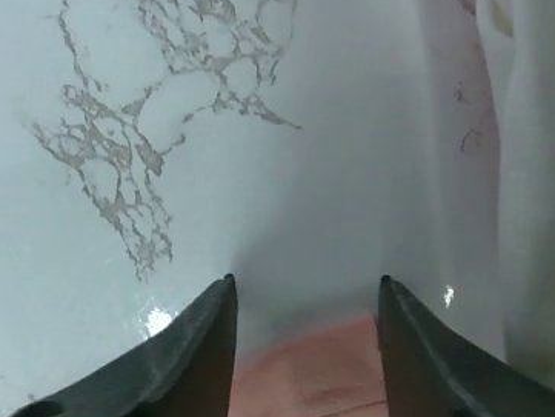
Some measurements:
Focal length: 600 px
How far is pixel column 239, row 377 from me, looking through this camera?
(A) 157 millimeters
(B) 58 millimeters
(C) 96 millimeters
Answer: A
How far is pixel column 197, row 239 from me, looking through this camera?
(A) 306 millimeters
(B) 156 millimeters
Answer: B
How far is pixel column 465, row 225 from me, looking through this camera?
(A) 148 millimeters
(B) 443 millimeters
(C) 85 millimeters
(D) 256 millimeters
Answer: A
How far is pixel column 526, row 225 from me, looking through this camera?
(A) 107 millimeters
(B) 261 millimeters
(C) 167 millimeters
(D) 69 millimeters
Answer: A
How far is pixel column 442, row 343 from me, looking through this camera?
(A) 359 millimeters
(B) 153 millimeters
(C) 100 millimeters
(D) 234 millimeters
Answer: C
